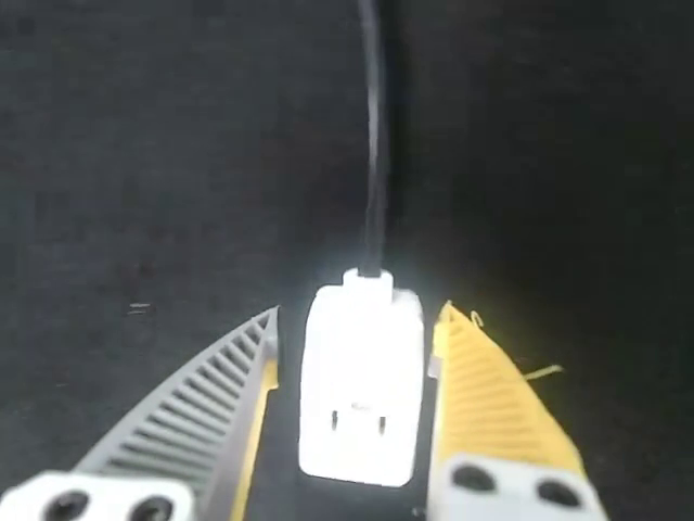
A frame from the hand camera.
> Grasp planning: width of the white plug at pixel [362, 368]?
About 2.8 centimeters.
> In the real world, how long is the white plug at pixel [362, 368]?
It measures roughly 4.9 centimeters.
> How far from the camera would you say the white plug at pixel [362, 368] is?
11.4 centimeters.
